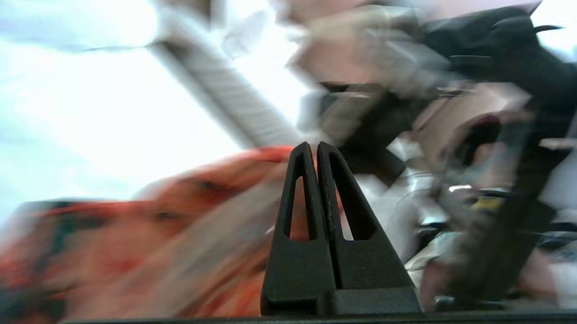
### Less than 300mm between the lens and the point at (95,99)?
A) No
B) Yes
A

### For this image, determine the depth of the point at (72,91).
A) 192mm
B) 670mm
C) 359mm
B

### Between the point at (18,15) and the point at (101,179), which is further from where the shot was taken?
A) the point at (18,15)
B) the point at (101,179)
A

### How far into the scene is the point at (105,168), counting from the camera?
A) 233mm
B) 537mm
C) 354mm
B

### Nearer to camera: the point at (90,191), or the point at (49,113)?
A) the point at (49,113)
B) the point at (90,191)
B

